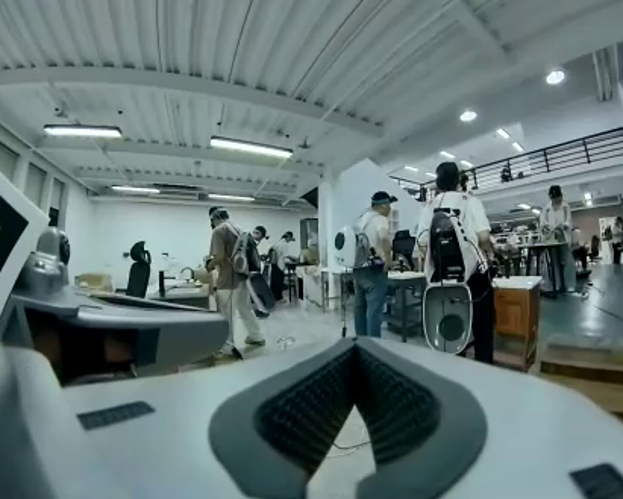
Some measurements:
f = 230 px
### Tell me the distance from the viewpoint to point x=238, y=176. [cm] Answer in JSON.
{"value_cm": 532.9}

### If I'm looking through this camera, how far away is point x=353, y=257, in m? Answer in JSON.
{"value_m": 2.217}

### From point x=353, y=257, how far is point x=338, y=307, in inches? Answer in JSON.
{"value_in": 92.9}

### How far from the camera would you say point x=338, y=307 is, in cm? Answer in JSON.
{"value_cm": 433.7}

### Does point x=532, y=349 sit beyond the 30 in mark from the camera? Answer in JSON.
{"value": true}

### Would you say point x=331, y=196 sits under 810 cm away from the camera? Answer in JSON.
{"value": true}

